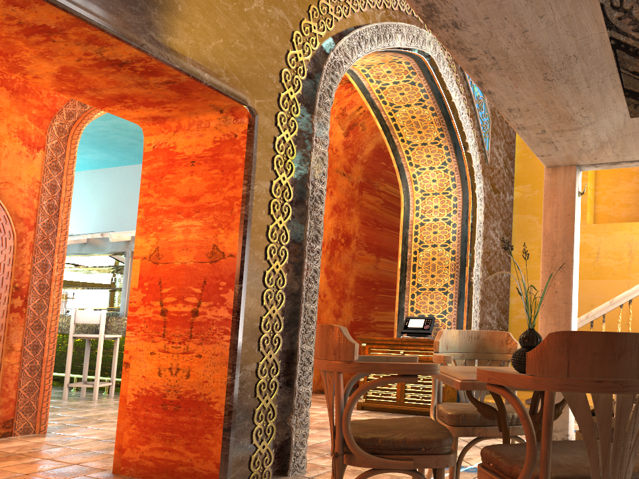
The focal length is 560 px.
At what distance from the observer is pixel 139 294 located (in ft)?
15.8

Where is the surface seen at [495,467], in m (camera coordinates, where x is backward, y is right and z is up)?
(-2.10, 0.70, -0.91)

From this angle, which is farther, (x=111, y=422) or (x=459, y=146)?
(x=459, y=146)

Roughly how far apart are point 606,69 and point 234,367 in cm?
306

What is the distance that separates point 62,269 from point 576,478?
19.8 ft

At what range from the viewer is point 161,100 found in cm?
445

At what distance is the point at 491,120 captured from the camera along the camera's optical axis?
8709 mm

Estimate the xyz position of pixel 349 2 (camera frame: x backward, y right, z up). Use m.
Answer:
(-5.47, 0.26, 2.17)

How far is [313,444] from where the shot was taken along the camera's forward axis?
5.59 metres

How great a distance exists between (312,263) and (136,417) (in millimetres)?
1727

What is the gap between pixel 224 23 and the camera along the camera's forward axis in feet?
13.9

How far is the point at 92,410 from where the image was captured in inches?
317

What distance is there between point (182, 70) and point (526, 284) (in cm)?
710

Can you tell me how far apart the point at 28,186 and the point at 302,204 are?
10.6ft

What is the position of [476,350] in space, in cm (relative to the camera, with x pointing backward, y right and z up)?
(-390, 112, -80)

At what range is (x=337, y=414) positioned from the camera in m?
2.56

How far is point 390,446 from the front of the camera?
249 centimetres

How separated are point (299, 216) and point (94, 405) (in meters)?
5.35

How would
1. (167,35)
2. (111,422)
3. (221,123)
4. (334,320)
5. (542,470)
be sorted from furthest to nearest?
(334,320) > (111,422) > (221,123) > (167,35) > (542,470)

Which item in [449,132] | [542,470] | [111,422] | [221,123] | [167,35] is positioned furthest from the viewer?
[449,132]

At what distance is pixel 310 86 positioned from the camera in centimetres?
496

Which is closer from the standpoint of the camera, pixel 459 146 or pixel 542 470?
pixel 542 470

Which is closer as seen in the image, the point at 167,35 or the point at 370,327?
the point at 167,35
